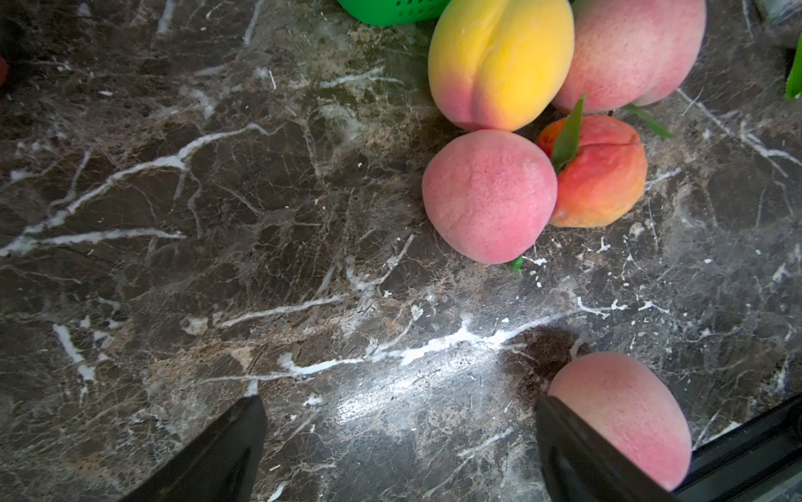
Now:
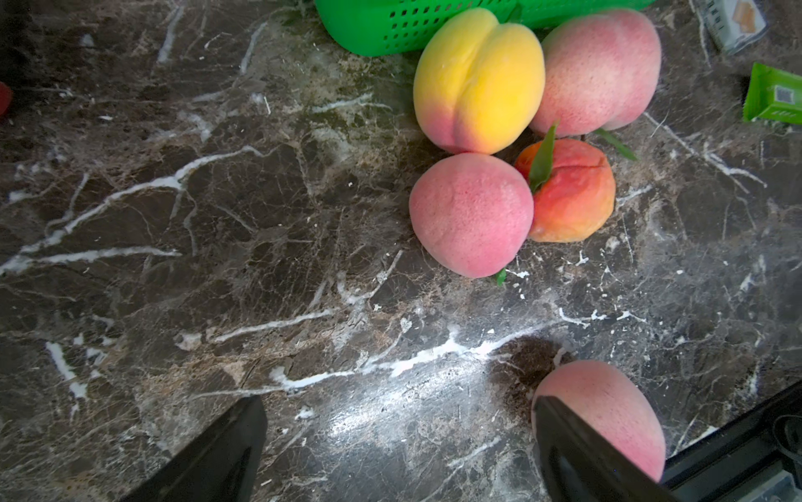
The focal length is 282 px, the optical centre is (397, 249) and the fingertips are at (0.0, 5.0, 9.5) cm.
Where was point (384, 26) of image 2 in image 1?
out of view
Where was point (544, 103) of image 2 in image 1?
[570, 75]
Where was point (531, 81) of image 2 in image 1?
[560, 48]
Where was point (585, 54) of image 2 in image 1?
[620, 18]
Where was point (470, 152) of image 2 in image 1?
[489, 128]
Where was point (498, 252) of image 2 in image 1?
[518, 236]
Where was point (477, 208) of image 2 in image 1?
[497, 188]
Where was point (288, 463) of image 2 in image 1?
[296, 450]
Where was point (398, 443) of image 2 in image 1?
[407, 432]
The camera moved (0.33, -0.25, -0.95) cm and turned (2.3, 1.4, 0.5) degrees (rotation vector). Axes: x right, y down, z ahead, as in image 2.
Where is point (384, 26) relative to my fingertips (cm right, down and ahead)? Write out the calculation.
Match in image 1: out of view, so can't triangulate
Estimated depth ~ 17.8 cm
Right of the camera ~ -0.8 cm
Down from the camera ~ -13.2 cm
From the fingertips = (right, down, depth) - fingertips = (-0.8, -13.2, 17.8) - (0.0, 5.0, 9.5) = (-0.8, -18.2, 8.3) cm
Between the fingers? no
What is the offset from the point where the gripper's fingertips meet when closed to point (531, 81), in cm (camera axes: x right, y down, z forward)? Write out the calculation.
Match in image 1: (560, 48)
Lens distortion: small
Without the rotation = (560, 48) rotated by (-2.3, -1.4, -0.5) degrees = (545, 66)
Parallax in y = 66 - 81 = -15 px
Pixels from centre = 66 - 249 = -183 px
Depth = (focal length * move down - pixels from centre * move ahead) / parallax = (282 * (-0.25) - (-183) * (-0.95)) / (-15) = (-70.5 - 173.85) / (-15) = -244.35 / (-15) = 16.3 cm
Right of the camera ~ 7.8 cm
Down from the camera ~ -9.1 cm
From the fingertips = (right, down, depth) - fingertips = (7.8, -9.1, 16.3) - (0.0, 5.0, 9.5) = (7.8, -14.1, 6.8) cm
Between the fingers? no
